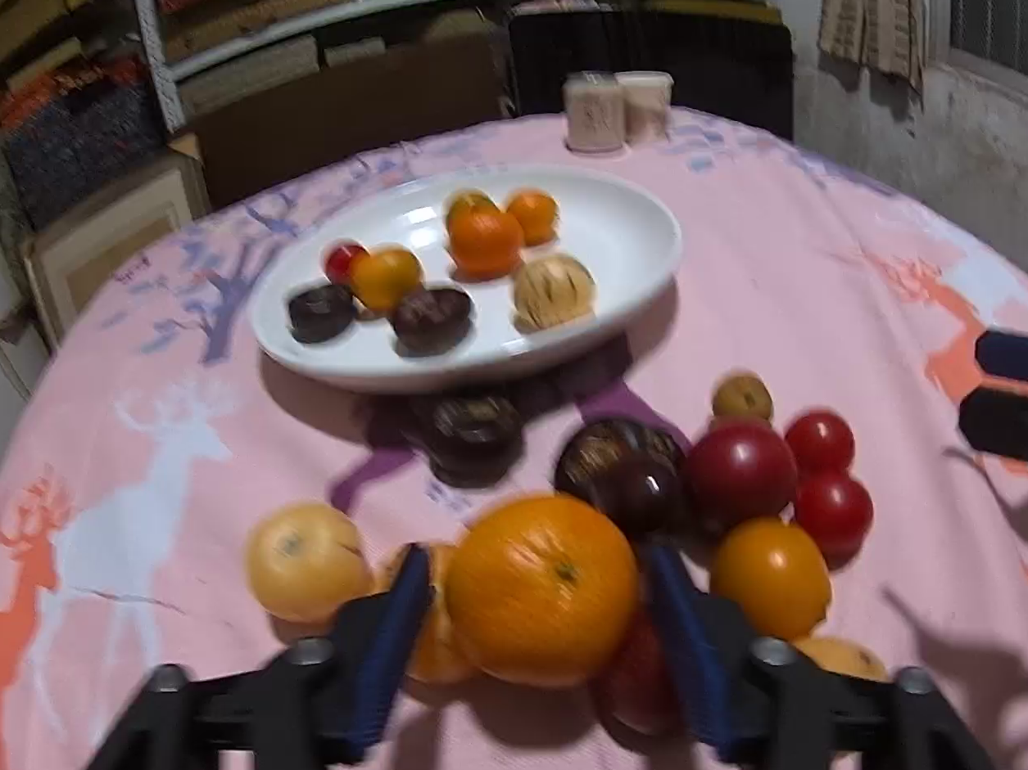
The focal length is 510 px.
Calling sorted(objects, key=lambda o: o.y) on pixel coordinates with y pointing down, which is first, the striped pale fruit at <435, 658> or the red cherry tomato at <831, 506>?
the red cherry tomato
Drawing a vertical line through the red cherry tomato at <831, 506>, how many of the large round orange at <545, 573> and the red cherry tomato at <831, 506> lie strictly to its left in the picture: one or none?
one
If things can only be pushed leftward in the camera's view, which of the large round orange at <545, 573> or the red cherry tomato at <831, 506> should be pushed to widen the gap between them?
the large round orange
